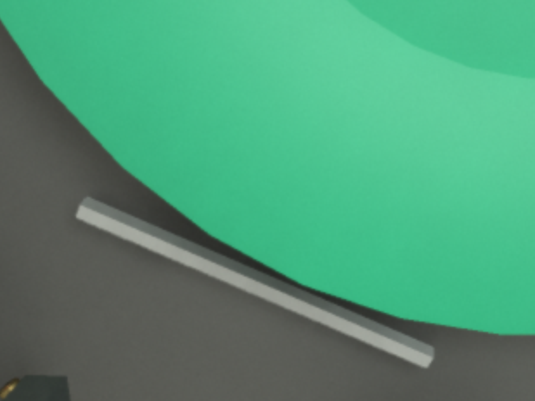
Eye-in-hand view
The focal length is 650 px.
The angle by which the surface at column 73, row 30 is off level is 8 degrees.
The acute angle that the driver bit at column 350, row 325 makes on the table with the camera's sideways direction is 24 degrees.
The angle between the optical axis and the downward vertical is 15 degrees.
